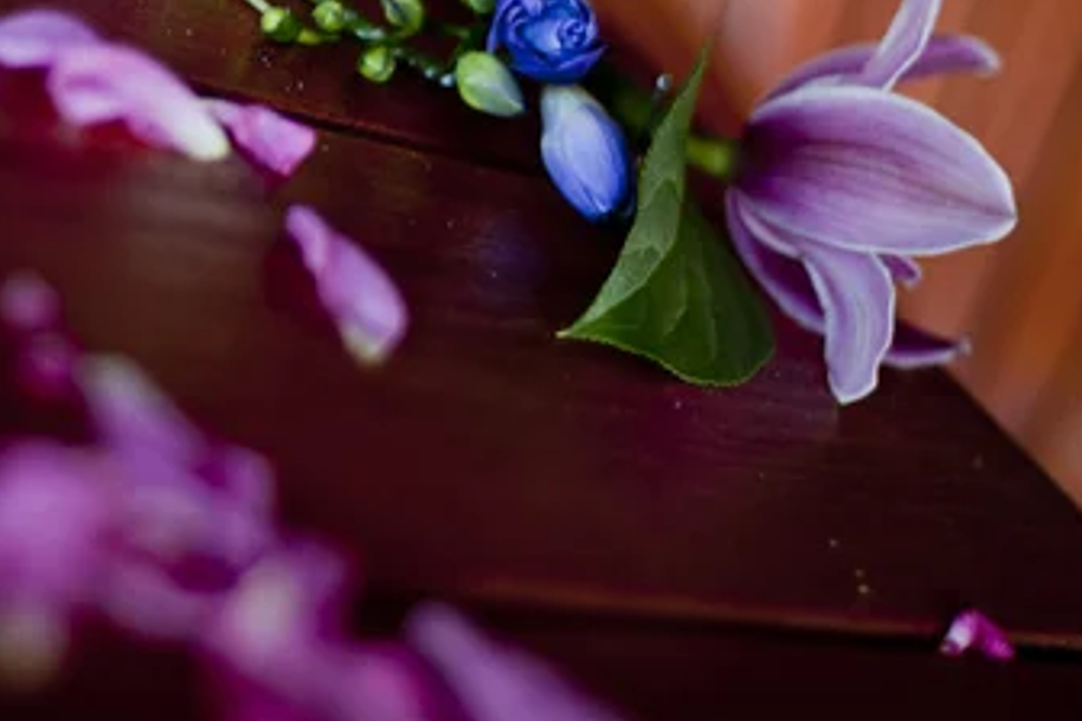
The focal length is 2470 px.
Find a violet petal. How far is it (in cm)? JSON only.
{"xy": [871, 175], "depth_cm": 49.8}
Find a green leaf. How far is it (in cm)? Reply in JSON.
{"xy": [677, 275], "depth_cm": 47.8}
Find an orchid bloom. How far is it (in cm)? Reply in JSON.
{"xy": [867, 188], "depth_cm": 49.8}
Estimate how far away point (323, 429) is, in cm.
41.4
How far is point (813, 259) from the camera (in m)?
0.51
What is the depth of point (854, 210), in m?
0.50
